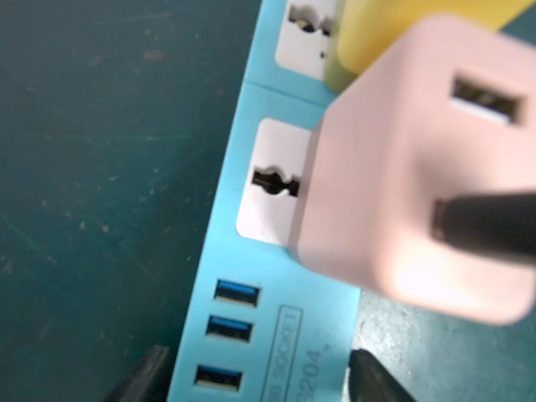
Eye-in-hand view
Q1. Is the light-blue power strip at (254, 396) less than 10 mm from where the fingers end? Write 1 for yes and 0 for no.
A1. 0

